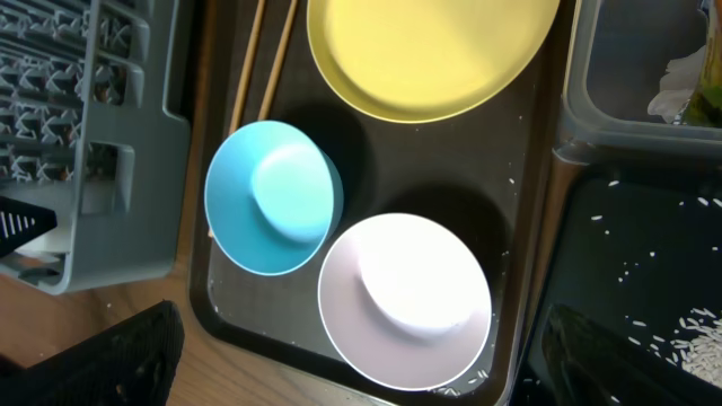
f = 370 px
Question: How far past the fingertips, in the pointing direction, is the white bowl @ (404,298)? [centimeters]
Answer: 15.8 centimetres

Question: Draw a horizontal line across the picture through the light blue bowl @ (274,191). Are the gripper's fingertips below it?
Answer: yes

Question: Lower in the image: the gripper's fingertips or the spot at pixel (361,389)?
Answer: the spot at pixel (361,389)

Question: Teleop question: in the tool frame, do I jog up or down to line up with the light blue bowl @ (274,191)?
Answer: down

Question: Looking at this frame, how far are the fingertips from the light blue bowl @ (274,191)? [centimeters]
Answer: 25.3 centimetres

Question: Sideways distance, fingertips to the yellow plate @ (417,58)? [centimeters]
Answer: 4.5 centimetres right

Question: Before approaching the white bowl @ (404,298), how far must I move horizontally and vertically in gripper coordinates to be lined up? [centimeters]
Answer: 3.6 centimetres right, 11.7 centimetres down

